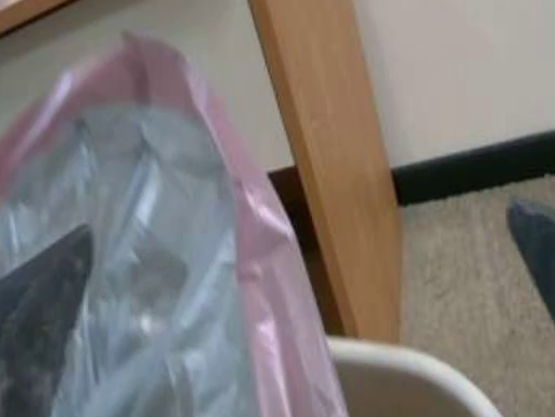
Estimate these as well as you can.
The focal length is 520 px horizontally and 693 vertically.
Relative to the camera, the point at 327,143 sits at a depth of 476mm.
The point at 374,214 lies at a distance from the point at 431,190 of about 217mm.
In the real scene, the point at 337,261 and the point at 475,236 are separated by 356mm, point to point.
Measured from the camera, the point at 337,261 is 460mm away.
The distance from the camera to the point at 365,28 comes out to 724mm.
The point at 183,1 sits 385mm from the camera.
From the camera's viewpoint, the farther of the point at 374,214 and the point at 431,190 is the point at 431,190.
